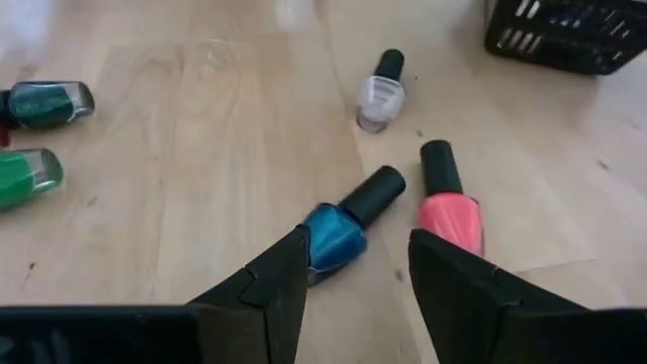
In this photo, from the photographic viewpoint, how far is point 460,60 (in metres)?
0.226

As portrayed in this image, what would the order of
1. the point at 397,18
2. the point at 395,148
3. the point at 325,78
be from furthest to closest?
the point at 397,18, the point at 325,78, the point at 395,148

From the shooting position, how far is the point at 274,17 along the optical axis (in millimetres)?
242

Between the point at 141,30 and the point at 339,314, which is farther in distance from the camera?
the point at 141,30

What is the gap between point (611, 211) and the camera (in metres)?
0.158

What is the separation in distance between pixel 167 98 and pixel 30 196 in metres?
0.078

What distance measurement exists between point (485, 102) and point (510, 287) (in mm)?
165

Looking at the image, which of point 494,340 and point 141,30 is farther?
point 141,30

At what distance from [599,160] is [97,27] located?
321mm

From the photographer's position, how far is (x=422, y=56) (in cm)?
22.6

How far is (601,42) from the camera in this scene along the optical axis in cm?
19.7

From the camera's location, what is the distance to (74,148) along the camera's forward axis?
0.517ft

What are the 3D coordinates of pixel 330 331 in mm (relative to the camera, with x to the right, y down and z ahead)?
(1, 53, 117)

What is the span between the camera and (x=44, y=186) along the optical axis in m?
0.140

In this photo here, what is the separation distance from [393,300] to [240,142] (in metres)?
0.105

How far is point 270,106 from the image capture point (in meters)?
0.184

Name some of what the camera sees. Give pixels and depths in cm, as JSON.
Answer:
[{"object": "blue nail polish", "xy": [336, 232], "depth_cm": 12.2}]

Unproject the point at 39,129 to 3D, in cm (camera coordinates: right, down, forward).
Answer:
(-14.4, -2.7, 16.2)
